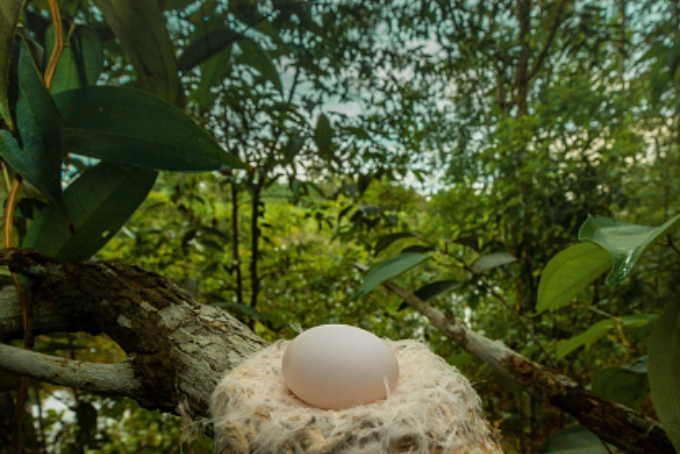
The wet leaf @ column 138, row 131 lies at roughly 0.180 m from the camera.
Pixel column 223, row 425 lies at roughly 0.153 m from the camera.
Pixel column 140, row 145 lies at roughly 0.181 m from the camera.
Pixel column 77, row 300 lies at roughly 0.203 m from the camera.
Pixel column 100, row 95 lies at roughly 0.181 m from the camera.
